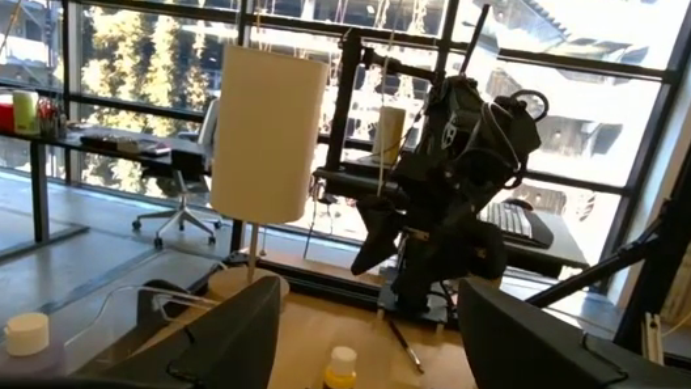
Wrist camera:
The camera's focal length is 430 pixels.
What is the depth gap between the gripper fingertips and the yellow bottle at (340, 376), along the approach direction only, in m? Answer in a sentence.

For the fingertips to be even with the yellow bottle at (340, 376), the arm must advance 0.279 m.

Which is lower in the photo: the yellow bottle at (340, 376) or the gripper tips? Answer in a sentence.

The yellow bottle at (340, 376) is lower in the photo.

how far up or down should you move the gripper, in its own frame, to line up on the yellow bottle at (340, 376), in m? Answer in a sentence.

For the arm to point straight at the yellow bottle at (340, 376), its up/down shift in the gripper frame is 0.260 m down.

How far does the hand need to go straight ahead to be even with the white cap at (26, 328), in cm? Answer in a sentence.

Ignoring sideways offset, the white cap at (26, 328) is ahead of the fingertips along the gripper's pointing direction by 16.8 cm.

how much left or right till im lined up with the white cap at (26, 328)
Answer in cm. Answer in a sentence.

I need to move sideways to line up with the white cap at (26, 328), and the move is 23.5 cm to the left.

